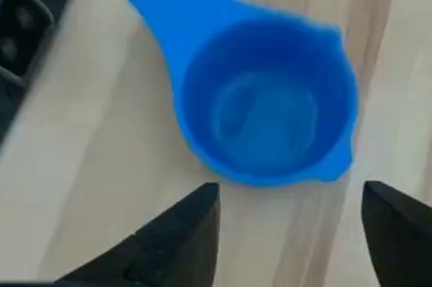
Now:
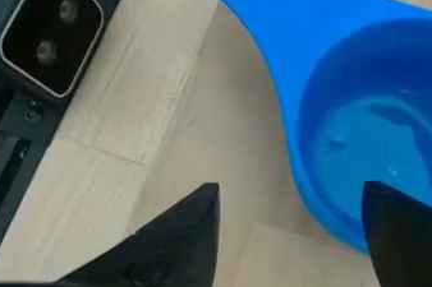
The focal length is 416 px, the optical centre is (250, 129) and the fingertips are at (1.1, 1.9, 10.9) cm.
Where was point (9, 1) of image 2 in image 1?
out of view
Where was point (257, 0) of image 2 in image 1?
[159, 8]
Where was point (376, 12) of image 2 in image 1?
[239, 15]
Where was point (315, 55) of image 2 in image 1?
[195, 47]
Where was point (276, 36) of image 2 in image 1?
[171, 34]
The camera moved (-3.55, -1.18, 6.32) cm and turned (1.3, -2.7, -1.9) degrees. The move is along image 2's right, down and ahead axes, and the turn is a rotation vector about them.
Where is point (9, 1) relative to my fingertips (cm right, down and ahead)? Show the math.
Same point in image 1: out of view, so can't triangulate
Estimated depth: about 13.5 cm
Right of the camera = (x - centre x) * depth / focal length = (9 - 250) * 13.5 / 416 = -7.8 cm
Down from the camera = (y - centre y) * depth / focal length = (1 - 129) * 13.5 / 416 = -4.2 cm
Offset = (right, down, depth) - fingertips = (-7.8, -4.2, 13.5) - (1.1, 1.9, 10.9) = (-8.9, -6.1, 2.6) cm
Between the fingers? no
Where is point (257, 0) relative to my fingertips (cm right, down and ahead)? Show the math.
Same point in image 1: (159, 8)
Lens distortion: small
With the camera's turn undone = (159, 8) rotated by (-1.3, 2.7, 1.9) degrees = (184, 17)
Shift in x = 184 - 257 = -73 px
Pixels from centre = 184 - 250 = -66 px
Depth = (focal length * move right - pixels from centre * move ahead) / shift = (416 * (-3.55) - (-66) * 6.32) / (-73) = (-1476.8 - (-417.12)) / (-73) = -1059.68 / (-73) = 14.5 cm
Right of the camera = (x - centre x) * depth / focal length = (257 - 250) * 14.5 / 416 = 0.2 cm
Down from the camera = (y - centre y) * depth / focal length = (0 - 129) * 14.5 / 416 = -4.5 cm
Offset = (right, down, depth) - fingertips = (0.2, -4.5, 14.5) - (1.1, 1.9, 10.9) = (-0.9, -6.4, 3.6) cm
Between the fingers? no
